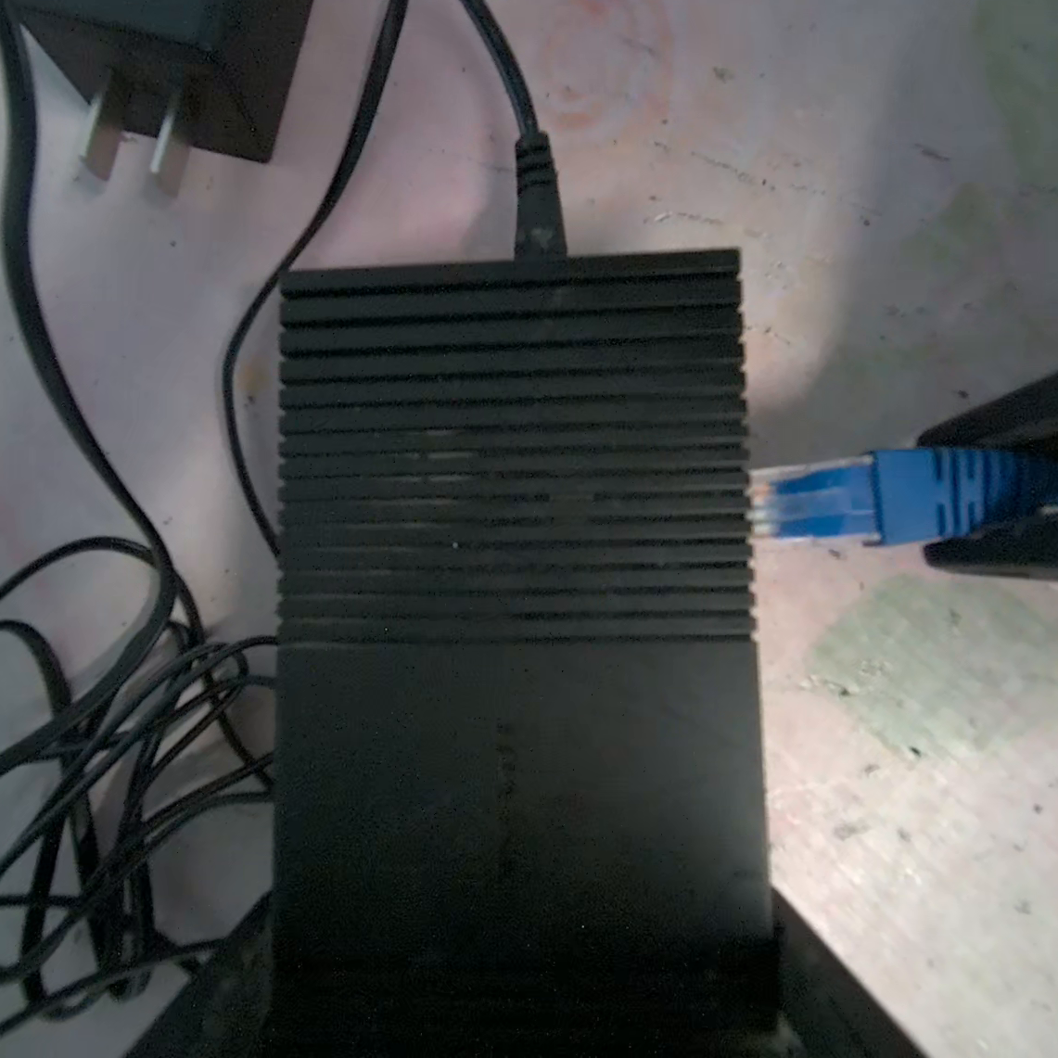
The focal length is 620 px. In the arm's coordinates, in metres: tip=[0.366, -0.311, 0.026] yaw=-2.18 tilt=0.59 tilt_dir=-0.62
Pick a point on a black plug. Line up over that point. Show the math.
Black plug: at (172, 28)
Going straight down, the gripper lands at: (509, 916)
Error right in the picture ≈ -0.053 m
Error up in the picture ≈ 0.126 m
Picture right, in the arm's axes = (cos(yaw), sin(yaw)) = (cos(-2.18), sin(-2.18)) = (-0.572, -0.820)
Picture up, in the arm's axes = (-sin(yaw), cos(yaw)) = (0.820, -0.572)
Move = error right × picture right + error up × picture up = -0.053 × (-0.572, -0.820) + 0.126 × (0.820, -0.572) = (0.134, -0.029) m
Goal = tip + move = (0.366, -0.311) + (0.134, -0.029) = (0.500, -0.340) m
Length of the move = √(0.134² + (-0.029)²) = 0.137 m
Lined up already (within 0.02 m)? 0.137 ≥ 0.02, so no
